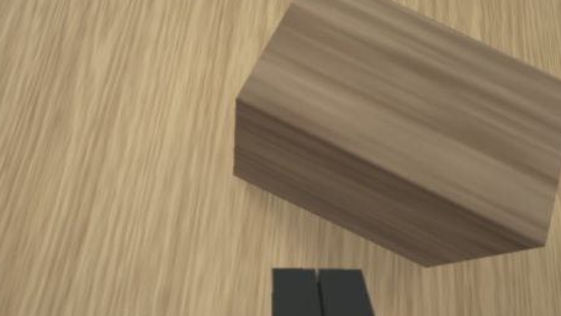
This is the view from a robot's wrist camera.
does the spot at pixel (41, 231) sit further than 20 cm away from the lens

No

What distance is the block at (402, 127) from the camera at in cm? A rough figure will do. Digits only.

11

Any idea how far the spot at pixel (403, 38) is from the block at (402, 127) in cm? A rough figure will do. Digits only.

3

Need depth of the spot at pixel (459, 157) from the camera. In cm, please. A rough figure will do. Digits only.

11

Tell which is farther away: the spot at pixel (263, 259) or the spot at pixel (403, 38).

spot at pixel (263, 259)

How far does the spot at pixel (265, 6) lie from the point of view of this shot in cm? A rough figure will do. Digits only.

20

